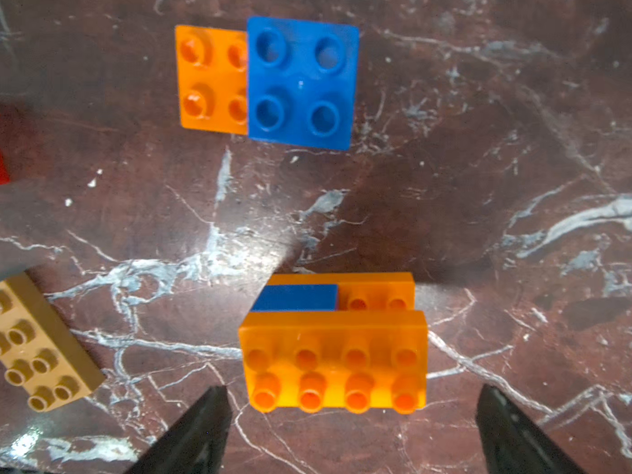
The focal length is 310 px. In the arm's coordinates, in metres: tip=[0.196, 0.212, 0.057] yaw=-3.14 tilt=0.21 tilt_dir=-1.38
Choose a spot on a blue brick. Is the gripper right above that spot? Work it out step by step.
Blue brick: at (302, 69)
Spot straight below the gripper: (354, 388)
Offset right in the picture ≈ -0.017 m
Offset up in the picture ≈ 0.091 m
Picture right, in the arm's axes = (cos(yaw), sin(yaw)) = (cos(-3.14), sin(-3.14)) = (-1.000, -0.002)
Picture up, in the arm's axes = (-sin(yaw), cos(yaw)) = (0.002, -1.000)
Move = offset right * picture right + offset up * picture up = -0.017 * (-1.000, -0.002) + 0.091 * (0.002, -1.000) = (0.017, -0.091) m
New position = tip + move = (0.196, 0.212) + (0.017, -0.091) = (0.213, 0.121) m
Length of the move = sqrt(0.017^2 + (-0.091)^2) = 0.093 m
Lined up (within 0.02 m)? 0.093 >= 0.02, so no
